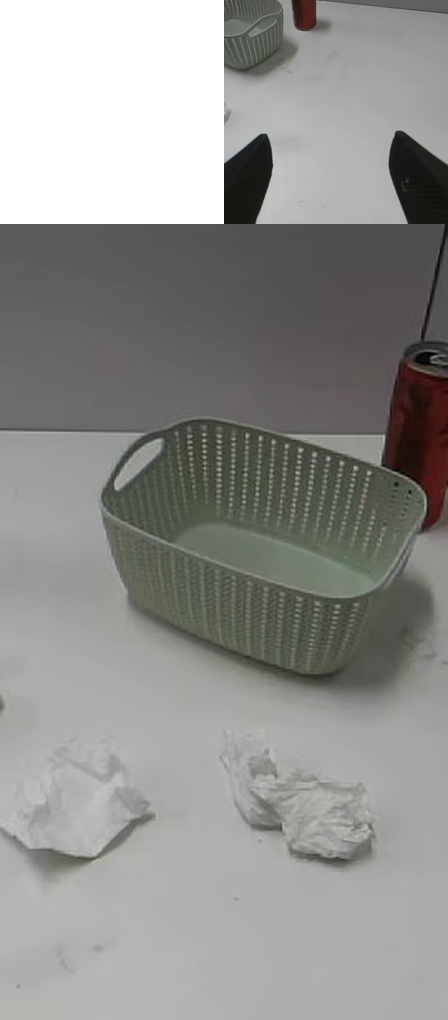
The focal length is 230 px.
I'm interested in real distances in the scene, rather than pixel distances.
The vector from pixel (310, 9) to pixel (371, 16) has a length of 16.7 cm.
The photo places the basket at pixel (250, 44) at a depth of 38.2 cm.
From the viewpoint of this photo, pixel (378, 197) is 29.2 cm away.
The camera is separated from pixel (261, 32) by 38.4 cm.
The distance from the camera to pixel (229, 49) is 37.7 cm.
